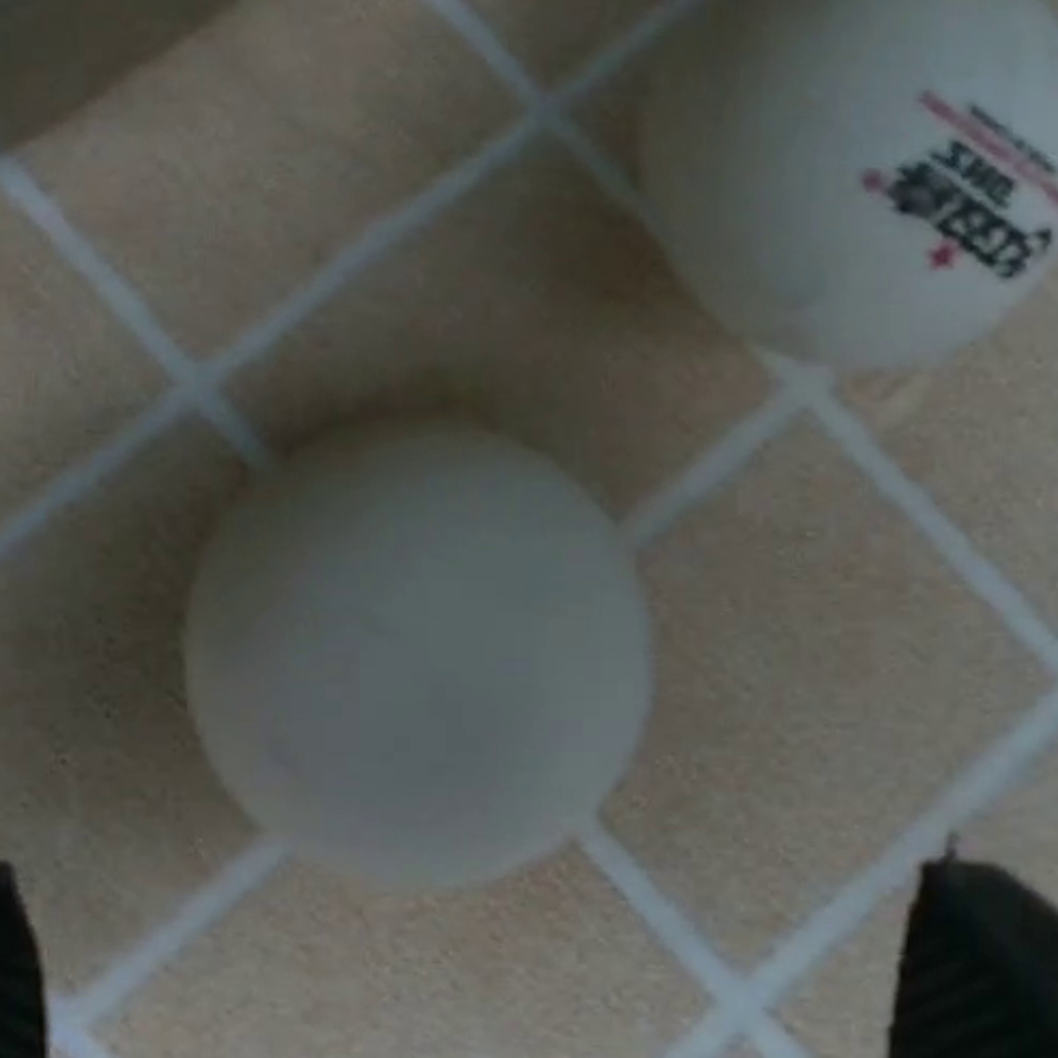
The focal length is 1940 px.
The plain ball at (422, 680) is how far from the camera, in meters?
The distance from the camera to the plain ball at (422, 680) is 0.160 meters.
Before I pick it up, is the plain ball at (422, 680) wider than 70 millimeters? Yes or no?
No
